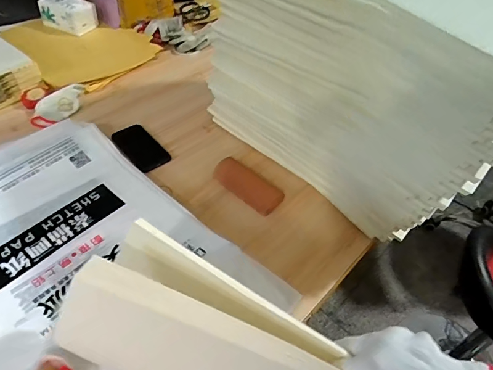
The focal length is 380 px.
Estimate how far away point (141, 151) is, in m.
0.876
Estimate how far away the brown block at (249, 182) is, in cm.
81.3
